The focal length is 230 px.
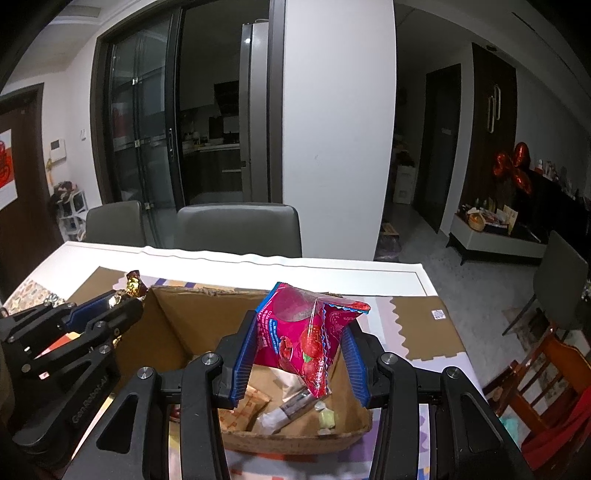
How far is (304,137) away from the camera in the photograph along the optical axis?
109.7 centimetres

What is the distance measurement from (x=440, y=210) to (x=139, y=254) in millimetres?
2868

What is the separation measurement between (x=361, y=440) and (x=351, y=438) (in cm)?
14.8

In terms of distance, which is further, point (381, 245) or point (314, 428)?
point (381, 245)

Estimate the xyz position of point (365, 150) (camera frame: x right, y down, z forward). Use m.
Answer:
(0.356, -0.562, 1.103)

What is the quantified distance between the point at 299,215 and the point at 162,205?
108.4 cm

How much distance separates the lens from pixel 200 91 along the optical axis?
102.04 inches

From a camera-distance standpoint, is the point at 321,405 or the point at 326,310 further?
the point at 321,405

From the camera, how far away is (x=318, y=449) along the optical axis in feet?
0.467

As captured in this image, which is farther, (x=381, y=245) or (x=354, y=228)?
(x=381, y=245)

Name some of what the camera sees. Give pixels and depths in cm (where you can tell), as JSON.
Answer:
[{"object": "puffy pink snack bag", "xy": [303, 332], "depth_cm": 9.0}, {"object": "wooden chair", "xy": [547, 373]}]

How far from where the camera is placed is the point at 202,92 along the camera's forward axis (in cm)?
260.4

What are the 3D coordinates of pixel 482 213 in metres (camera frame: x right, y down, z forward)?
(1.760, -0.385, 1.630)

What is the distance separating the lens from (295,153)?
1.145 meters

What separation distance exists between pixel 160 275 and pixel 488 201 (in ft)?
9.016

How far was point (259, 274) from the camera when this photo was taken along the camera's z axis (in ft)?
1.706

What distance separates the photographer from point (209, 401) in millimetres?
55

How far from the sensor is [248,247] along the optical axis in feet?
1.992
